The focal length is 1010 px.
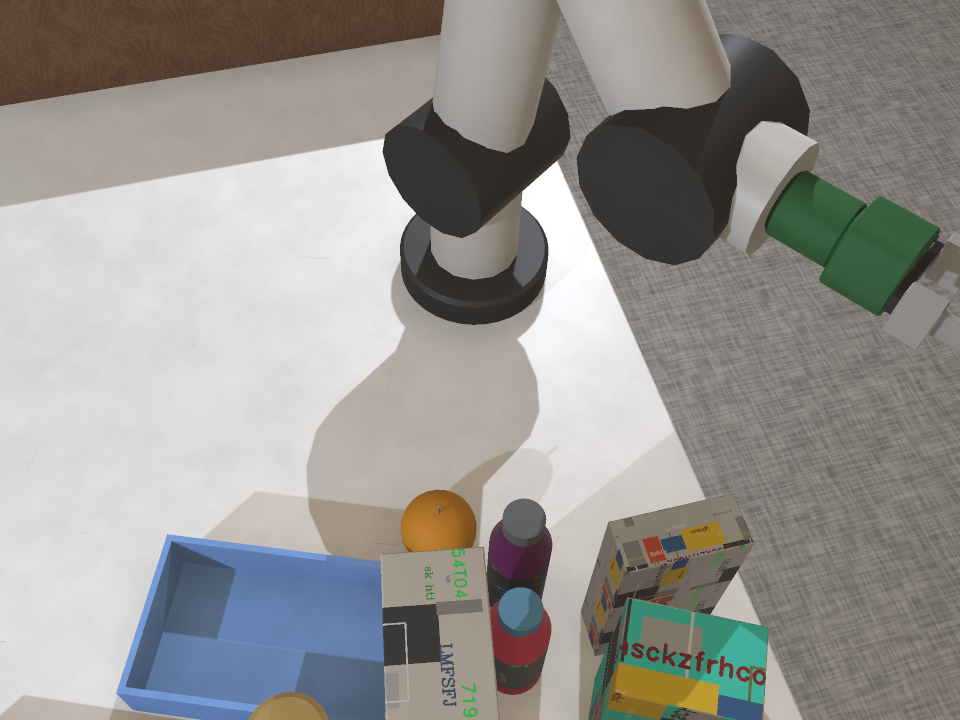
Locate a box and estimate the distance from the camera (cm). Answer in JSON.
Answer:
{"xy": [666, 562], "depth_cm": 63.9}

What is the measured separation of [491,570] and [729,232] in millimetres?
295

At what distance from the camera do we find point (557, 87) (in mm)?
2011

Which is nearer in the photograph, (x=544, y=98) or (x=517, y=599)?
(x=517, y=599)

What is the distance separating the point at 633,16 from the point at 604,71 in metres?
0.041

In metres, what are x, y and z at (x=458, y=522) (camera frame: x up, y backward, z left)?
(-0.126, -0.779, 0.017)

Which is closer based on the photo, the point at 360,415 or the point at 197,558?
the point at 197,558

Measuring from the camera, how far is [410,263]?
0.941 m

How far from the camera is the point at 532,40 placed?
2.285 feet

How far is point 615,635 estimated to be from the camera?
2.153ft

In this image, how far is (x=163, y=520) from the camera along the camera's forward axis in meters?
0.830

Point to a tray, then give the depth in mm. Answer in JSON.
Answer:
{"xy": [257, 632], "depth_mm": 777}

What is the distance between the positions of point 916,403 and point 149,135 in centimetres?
122.6

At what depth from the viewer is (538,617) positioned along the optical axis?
2.189 ft

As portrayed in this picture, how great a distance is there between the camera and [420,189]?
0.839 meters

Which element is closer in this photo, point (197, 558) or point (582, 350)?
point (197, 558)

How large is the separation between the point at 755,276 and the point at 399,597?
1374 millimetres

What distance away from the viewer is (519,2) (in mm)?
662

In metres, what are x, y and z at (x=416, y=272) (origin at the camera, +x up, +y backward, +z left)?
(0.081, -0.935, 0.059)
